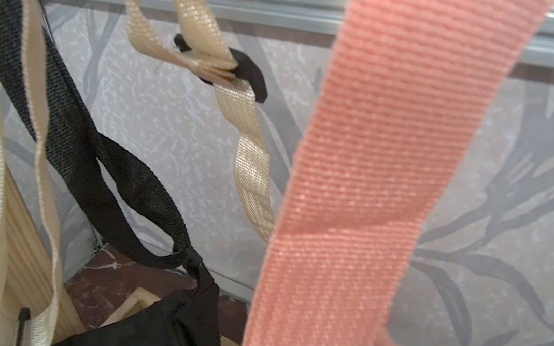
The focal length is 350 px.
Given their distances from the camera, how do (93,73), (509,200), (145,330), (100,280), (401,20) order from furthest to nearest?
(100,280) > (93,73) > (509,200) > (145,330) > (401,20)

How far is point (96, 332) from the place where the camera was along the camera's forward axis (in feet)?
1.056

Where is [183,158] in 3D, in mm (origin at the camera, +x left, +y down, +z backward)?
(130, -18, -478)

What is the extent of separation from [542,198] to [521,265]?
0.077m

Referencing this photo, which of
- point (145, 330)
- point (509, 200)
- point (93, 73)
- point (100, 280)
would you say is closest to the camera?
point (145, 330)

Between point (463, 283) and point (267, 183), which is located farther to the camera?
point (463, 283)

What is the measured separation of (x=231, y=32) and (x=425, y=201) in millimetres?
319

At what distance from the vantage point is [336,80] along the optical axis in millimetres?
66

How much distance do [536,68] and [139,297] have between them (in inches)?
18.87

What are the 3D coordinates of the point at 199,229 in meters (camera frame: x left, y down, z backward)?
(0.123, 0.083, -0.541)

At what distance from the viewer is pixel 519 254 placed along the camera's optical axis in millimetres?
348

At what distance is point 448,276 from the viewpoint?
15.46 inches

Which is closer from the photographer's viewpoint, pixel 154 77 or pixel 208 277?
pixel 208 277

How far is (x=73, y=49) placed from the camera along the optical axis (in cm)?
45.9

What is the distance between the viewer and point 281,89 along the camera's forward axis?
36.8cm

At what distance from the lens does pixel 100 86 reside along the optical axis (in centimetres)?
47.4

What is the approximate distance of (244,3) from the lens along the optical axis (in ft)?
1.031

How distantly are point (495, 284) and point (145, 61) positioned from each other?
0.458 m

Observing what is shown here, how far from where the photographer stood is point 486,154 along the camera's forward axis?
0.316 meters

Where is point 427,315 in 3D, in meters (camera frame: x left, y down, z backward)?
(-0.186, 0.165, -0.430)

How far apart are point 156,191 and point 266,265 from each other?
0.160 metres

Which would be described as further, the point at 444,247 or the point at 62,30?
the point at 62,30

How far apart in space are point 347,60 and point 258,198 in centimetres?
15.5
